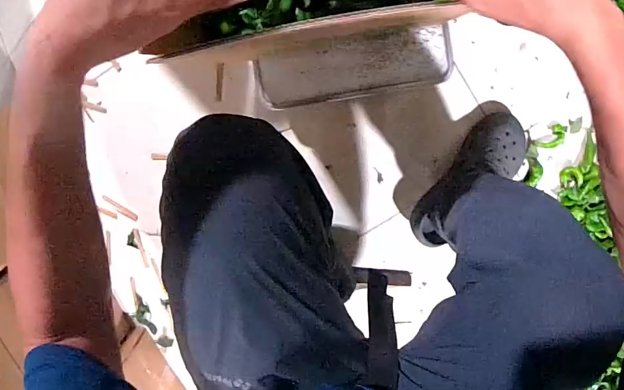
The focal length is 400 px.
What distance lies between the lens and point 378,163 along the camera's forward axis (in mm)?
689

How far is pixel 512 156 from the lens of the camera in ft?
1.99

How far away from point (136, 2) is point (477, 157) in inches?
22.41

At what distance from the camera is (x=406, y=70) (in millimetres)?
542

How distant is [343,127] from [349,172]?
8.0 centimetres

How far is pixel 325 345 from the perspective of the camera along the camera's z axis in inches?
14.81

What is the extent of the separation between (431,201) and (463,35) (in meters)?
0.29

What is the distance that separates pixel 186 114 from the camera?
2.287ft

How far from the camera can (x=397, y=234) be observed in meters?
0.73

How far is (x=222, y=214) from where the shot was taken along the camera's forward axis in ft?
0.97

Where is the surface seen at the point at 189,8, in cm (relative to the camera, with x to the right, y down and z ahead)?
(-7.2, -9.9, 19.6)

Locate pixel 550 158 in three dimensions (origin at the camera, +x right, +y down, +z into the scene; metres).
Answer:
(0.437, -0.062, 0.642)

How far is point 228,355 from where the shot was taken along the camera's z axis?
0.33 meters

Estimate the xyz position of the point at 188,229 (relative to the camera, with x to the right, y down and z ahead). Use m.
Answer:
(-0.098, 0.028, 0.307)

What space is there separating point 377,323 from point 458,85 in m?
0.41

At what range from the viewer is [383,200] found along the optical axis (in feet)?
2.32
